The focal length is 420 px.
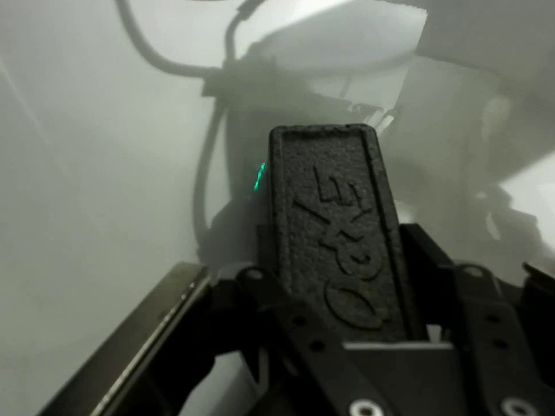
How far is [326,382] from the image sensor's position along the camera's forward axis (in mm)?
74

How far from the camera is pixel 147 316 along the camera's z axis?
102 millimetres

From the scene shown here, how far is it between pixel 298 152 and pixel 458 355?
0.11 metres

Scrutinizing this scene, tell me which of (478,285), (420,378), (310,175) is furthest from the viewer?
(310,175)

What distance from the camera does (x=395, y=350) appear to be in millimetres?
95

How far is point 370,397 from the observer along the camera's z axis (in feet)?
0.23

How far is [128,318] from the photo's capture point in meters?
0.10

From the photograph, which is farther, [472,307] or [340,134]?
[340,134]

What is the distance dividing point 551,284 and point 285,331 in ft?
0.26

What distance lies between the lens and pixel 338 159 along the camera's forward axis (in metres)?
0.18

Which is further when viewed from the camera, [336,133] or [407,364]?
[336,133]

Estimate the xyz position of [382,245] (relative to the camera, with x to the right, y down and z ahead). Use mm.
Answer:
(39, 14, 157)

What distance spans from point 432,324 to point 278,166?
8.3 centimetres

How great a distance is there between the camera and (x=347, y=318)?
0.14 m

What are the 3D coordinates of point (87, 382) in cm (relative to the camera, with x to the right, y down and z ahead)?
(-3.7, 3.4, 8.1)

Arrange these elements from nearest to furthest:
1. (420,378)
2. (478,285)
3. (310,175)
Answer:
(420,378) → (478,285) → (310,175)

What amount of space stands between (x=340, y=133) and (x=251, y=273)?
0.304ft

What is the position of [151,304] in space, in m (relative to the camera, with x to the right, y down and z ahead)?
(-0.032, 0.025, 0.107)

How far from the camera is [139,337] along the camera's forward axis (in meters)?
0.09

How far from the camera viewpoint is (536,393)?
7.3 centimetres

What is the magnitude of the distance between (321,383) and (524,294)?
0.08 metres

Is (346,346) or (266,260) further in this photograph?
(266,260)

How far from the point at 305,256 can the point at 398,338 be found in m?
0.04
